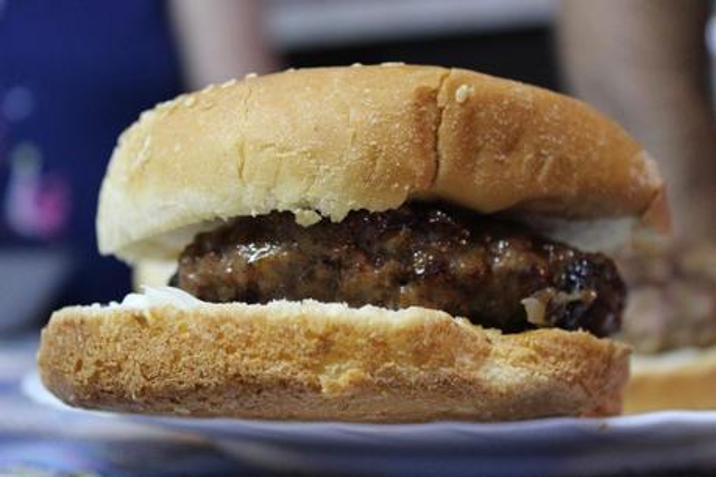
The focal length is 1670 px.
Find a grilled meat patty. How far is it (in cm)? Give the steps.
Location: (407, 268)
Opposite edges: (186, 250), (623, 284)
Apparent span = sqrt((623 - 186)^2 + (284 - 250)^2) = 438 px
Real span ≈ 8.2 cm
Distance = focal length * real span / apparent span = 1670 * 8.2 / 438 = 31.3 cm
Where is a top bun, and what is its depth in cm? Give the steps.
Location: (364, 153)
Opposite edges: (111, 167), (635, 144)
Apparent span = sqrt((635 - 111)^2 + (167 - 144)^2) = 525 px
Real span ≈ 9.7 cm
Distance = focal length * real span / apparent span = 1670 * 9.7 / 525 = 30.9 cm
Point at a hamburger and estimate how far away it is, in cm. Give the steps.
Location: (362, 251)
Opposite edges: (53, 317), (662, 223)
Apparent span = sqrt((662 - 53)^2 + (317 - 223)^2) = 616 px
Real span ≈ 11.3 cm
Distance = focal length * real span / apparent span = 1670 * 11.3 / 616 = 30.6 cm
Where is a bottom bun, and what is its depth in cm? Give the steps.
Location: (323, 362)
Opposite edges: (38, 357), (627, 371)
Apparent span = sqrt((627 - 38)^2 + (371 - 357)^2) = 589 px
Real span ≈ 10.4 cm
Distance = focal length * real span / apparent span = 1670 * 10.4 / 589 = 29.5 cm
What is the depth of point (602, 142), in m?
0.328
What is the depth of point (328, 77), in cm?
30.9
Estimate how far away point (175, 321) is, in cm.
29.5
